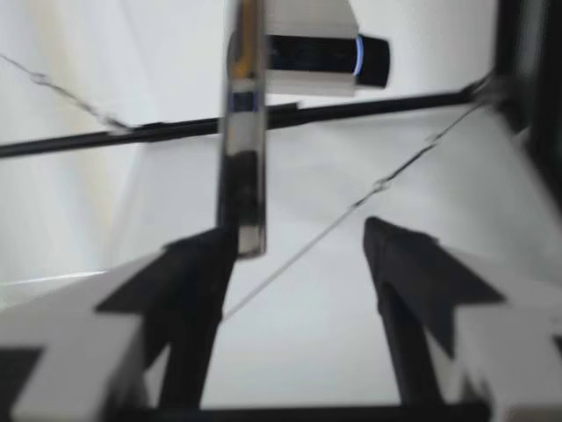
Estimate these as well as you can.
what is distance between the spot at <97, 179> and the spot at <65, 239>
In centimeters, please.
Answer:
That's roughly 19.9 cm.
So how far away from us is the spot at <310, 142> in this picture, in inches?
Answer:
Around 33.7 in.
